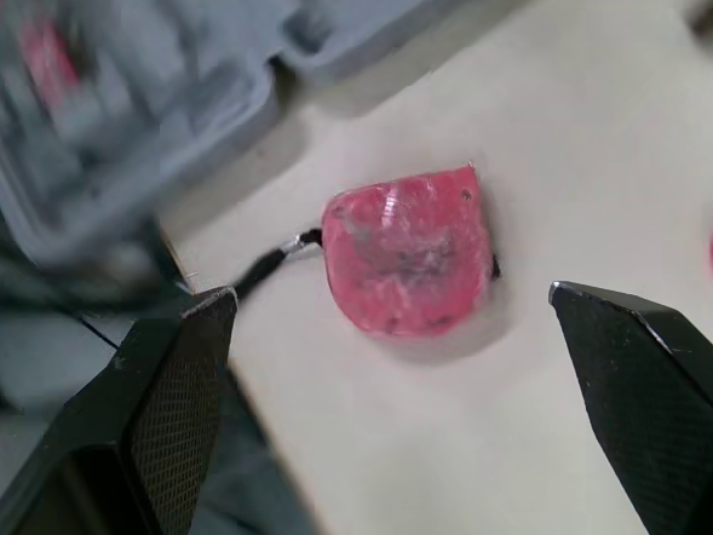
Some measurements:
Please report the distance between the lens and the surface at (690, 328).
~72 millimetres
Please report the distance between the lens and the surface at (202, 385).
~80 millimetres
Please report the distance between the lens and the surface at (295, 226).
~183 millimetres
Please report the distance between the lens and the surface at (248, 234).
~185 millimetres
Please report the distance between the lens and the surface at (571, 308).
~95 millimetres
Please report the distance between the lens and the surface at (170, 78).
~192 millimetres
